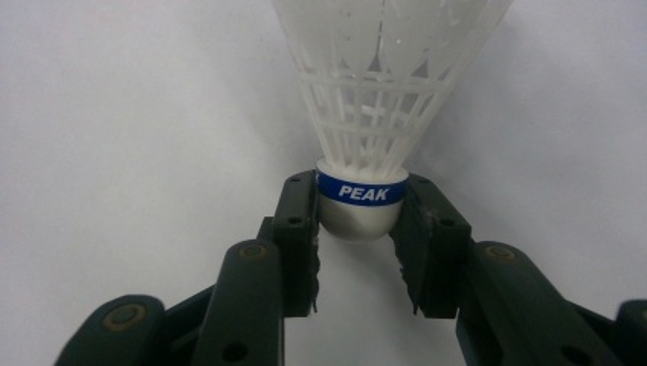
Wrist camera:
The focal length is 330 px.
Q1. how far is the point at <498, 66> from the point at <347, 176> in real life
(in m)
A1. That's roughly 0.084 m.

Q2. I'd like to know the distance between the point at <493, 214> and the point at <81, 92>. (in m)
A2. Around 0.158 m.

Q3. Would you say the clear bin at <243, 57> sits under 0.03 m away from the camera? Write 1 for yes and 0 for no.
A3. I can't answer that: there isn't a clear bin in the photo.

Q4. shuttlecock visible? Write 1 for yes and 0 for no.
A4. 1

